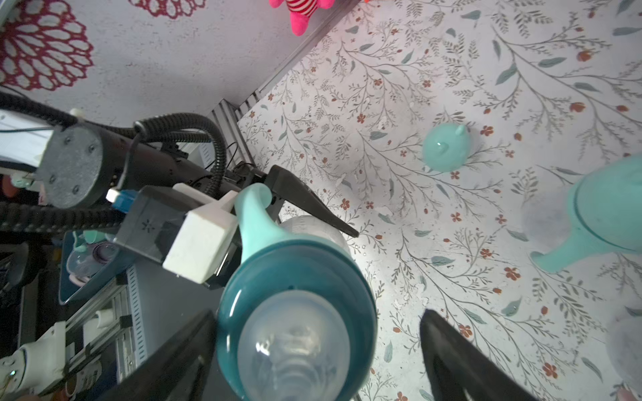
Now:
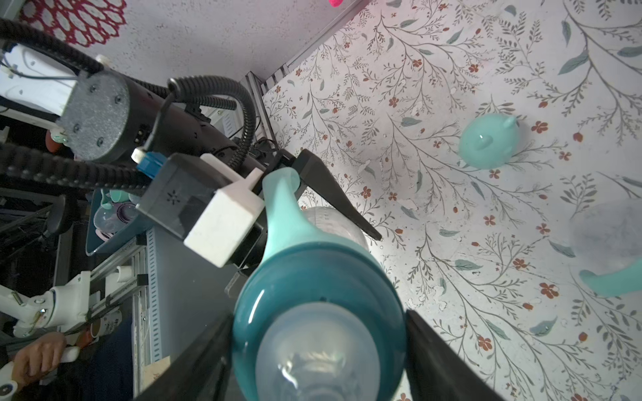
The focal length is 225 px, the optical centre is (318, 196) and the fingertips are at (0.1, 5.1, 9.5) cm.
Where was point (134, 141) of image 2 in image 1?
[110, 185]
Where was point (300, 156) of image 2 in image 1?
[270, 172]
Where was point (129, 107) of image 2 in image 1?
[103, 154]
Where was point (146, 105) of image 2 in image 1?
[119, 150]
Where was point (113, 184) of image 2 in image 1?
[90, 224]
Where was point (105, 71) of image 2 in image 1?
[79, 123]
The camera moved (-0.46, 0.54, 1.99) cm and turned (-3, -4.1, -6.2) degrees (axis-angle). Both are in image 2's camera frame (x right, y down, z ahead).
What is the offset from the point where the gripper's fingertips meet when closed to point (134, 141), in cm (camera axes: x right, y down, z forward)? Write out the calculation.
In image 1: (110, 185)
Lens distortion: small, but non-square pixels can throw off triangulation
Estimated depth ≈ 14.2 cm
Right of the camera ≈ -11.6 cm
Down from the camera ≈ -3.2 cm
From the fingertips = (right, down, depth) - fingertips = (-11.6, -3.2, 14.2) - (0.1, 5.1, 9.5) = (-11.7, -8.3, 4.7) cm
Would the fingertips close on that exact spot? no
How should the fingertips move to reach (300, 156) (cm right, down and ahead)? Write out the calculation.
In image 1: (270, 172)
Lens distortion: small, but non-square pixels can throw off triangulation
Estimated depth ≈ 17.2 cm
Right of the camera ≈ -1.4 cm
Down from the camera ≈ -2.8 cm
From the fingertips = (right, down, depth) - fingertips = (-1.4, -2.8, 17.2) - (0.1, 5.1, 9.5) = (-1.5, -7.9, 7.7) cm
Would the fingertips close on that exact spot? no
